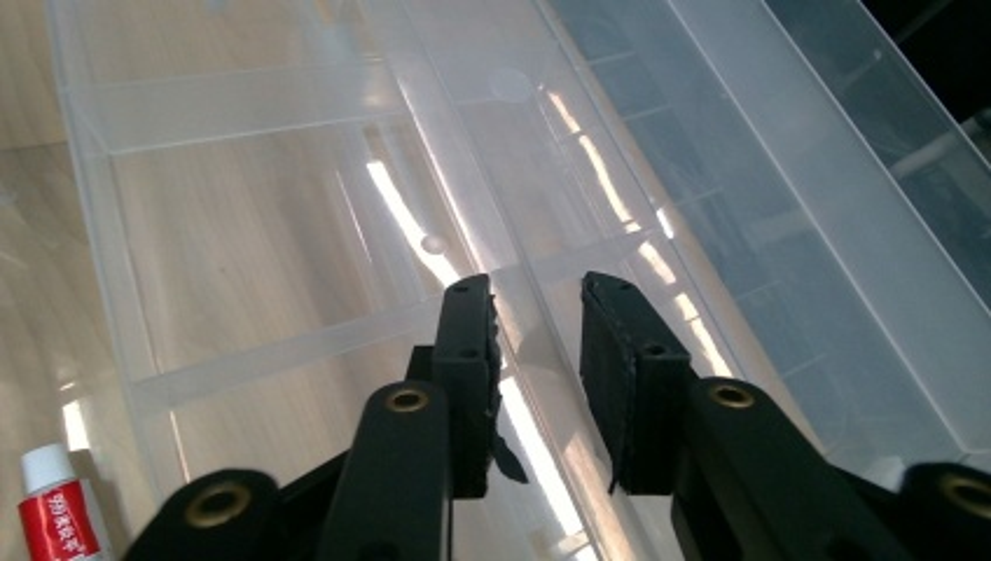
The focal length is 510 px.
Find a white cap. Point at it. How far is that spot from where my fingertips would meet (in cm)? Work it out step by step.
Where the fingertips would meet: pixel (534, 310), depth: about 11.2 cm
White cap: pixel (45, 468), depth: about 19.9 cm
Forward = object depth - fingertip depth = 19.9 - 11.2 = 8.7 cm
Right of the fingertips: about -18.5 cm
Down from the fingertips: about 6.8 cm
Straight-line distance = sqrt(forward^2 + right^2 + down^2) = sqrt(8.7^2 + (-18.5)^2 + 6.8^2) = 21.5 cm
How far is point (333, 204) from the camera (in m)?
0.298
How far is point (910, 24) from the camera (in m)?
1.504
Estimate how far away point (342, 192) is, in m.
0.303
